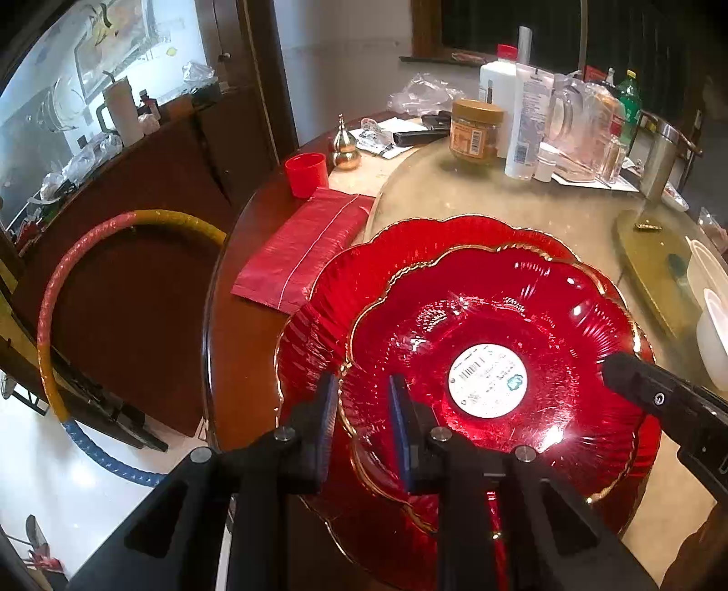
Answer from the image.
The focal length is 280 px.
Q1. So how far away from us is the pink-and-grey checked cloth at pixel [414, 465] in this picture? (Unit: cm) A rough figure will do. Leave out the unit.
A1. Can't see any pink-and-grey checked cloth.

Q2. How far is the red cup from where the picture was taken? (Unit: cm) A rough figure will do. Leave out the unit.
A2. 32

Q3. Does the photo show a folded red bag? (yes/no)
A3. Yes.

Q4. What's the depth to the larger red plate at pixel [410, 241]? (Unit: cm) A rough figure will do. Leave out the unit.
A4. 16

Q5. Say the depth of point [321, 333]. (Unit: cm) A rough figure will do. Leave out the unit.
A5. 14

